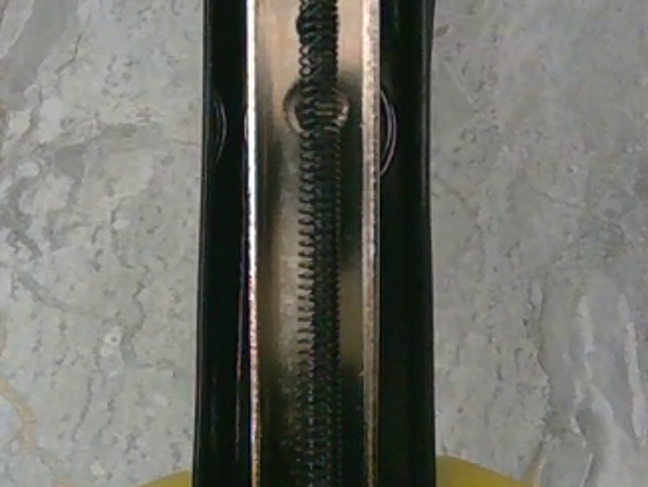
### Depth of the spot at (x=277, y=237) from the viewer?
[1] 7.2 cm
[2] 12.6 cm
[3] 22.0 cm
1

### Depth of the spot at (x=358, y=132) from the viewer?
[1] 1.9 cm
[2] 3.7 cm
[3] 0.9 cm
[4] 7.3 cm
4

### Depth of the stapler near (x=311, y=231) from the viewer?
[1] 10.5 cm
[2] 15.3 cm
[3] 7.2 cm
3

### Depth of the spot at (x=541, y=86) from the viewer?
[1] 6.7 cm
[2] 11.8 cm
[3] 20.8 cm
3

### Depth of the spot at (x=585, y=303) from the viewer?
[1] 18.4 cm
[2] 4.2 cm
[3] 11.2 cm
[4] 6.8 cm
1

### Depth of the spot at (x=509, y=438) from the viewer?
[1] 17.0 cm
[2] 28.1 cm
[3] 10.3 cm
1

